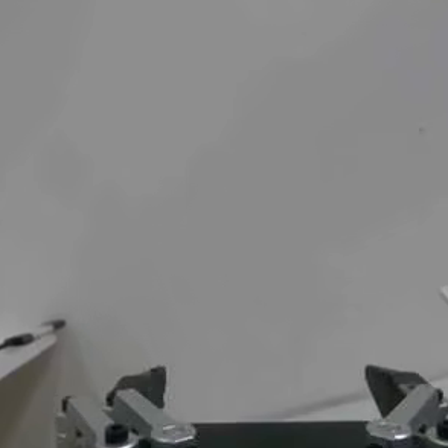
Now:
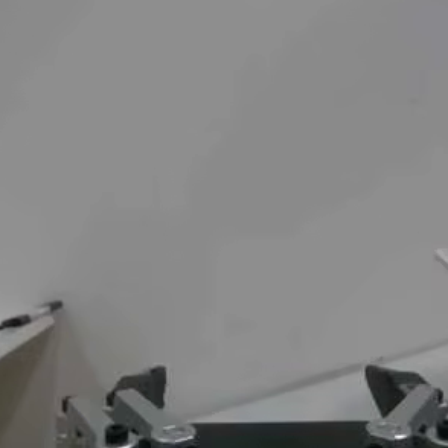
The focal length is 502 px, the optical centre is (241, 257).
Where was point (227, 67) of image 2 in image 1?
[236, 93]
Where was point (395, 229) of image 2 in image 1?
[400, 257]
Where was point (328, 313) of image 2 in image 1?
[331, 339]
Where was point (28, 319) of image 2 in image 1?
[30, 338]
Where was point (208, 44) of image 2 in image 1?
[217, 70]
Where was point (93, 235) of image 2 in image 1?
[98, 255]
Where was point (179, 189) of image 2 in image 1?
[185, 212]
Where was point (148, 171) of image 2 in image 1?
[155, 193]
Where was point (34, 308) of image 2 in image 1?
[37, 327]
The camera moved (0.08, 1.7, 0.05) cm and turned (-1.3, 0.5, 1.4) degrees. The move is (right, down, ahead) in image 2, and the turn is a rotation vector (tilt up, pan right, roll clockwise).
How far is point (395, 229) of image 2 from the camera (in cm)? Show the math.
Match in image 1: (400, 257)
Lens distortion: small
Without the rotation = (400, 257) rotated by (1.3, -0.5, -1.4) degrees = (395, 242)
Parallax in y = 242 - 229 = 13 px
Pixels from centre = 242 - 257 = -15 px
Depth = (focal length * move down - pixels from centre * move ahead) / parallax = (502 * 1.7 - (-15) * 0.05) / 13 = (853.4 - (-0.75)) / 13 = 854.15 / 13 = 65.7 cm
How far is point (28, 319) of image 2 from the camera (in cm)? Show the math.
Match in image 1: (30, 338)
Lens distortion: small
Without the rotation = (30, 338) rotated by (1.3, -0.5, -1.4) degrees = (27, 332)
Parallax in y = 332 - 319 = 13 px
Pixels from centre = 332 - 257 = 75 px
Depth = (focal length * move down - pixels from centre * move ahead) / parallax = (502 * 1.7 - 75 * 0.05) / 13 = (853.4 - 3.75) / 13 = 849.65 / 13 = 65.4 cm
